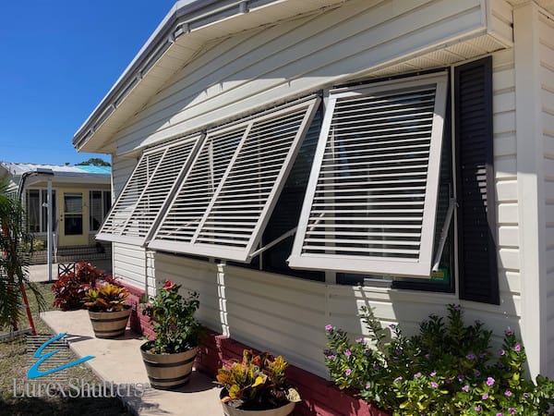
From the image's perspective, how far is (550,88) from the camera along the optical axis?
2.88m

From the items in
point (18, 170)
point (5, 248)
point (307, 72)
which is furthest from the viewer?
point (18, 170)

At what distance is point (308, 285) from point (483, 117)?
6.60 ft

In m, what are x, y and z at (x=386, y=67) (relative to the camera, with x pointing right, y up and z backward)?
(0.84, 1.09, -3.24)

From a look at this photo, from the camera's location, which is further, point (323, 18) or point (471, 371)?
point (323, 18)

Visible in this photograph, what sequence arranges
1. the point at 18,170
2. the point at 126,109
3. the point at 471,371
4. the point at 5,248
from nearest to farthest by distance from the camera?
1. the point at 471,371
2. the point at 5,248
3. the point at 126,109
4. the point at 18,170

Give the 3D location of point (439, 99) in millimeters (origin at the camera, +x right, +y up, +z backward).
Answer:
(1169, 778, -3012)

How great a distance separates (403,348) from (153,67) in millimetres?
5060

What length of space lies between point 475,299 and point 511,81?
1473 millimetres

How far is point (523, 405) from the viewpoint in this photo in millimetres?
2357

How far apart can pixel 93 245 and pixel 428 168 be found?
53.6ft

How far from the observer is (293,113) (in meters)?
4.01

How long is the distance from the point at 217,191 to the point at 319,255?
64.1 inches

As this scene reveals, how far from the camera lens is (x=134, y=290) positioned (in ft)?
26.0

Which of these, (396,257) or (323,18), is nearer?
(396,257)

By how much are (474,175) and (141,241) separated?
387 centimetres

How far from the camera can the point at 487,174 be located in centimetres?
284

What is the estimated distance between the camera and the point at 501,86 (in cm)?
281

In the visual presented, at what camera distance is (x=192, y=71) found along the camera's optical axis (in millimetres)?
5895

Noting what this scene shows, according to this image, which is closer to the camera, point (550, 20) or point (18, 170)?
point (550, 20)

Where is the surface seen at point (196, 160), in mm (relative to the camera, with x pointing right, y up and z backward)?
(-1003, 590, -5211)

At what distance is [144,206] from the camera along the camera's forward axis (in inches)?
236

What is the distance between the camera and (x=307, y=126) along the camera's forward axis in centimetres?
369
